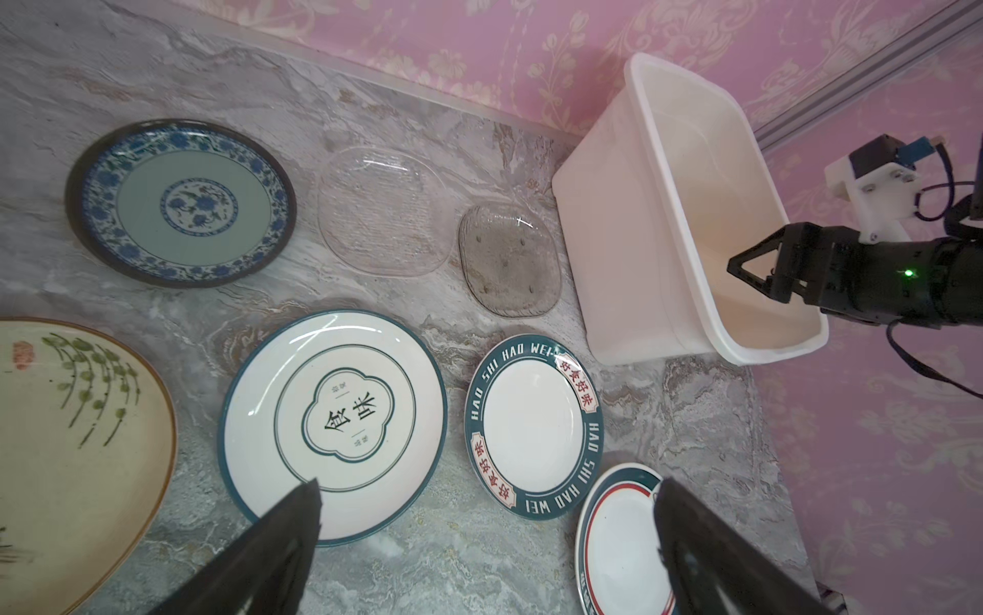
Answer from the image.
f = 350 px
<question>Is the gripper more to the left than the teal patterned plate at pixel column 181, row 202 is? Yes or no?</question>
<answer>No</answer>
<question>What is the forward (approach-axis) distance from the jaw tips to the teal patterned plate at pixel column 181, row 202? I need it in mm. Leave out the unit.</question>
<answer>242</answer>
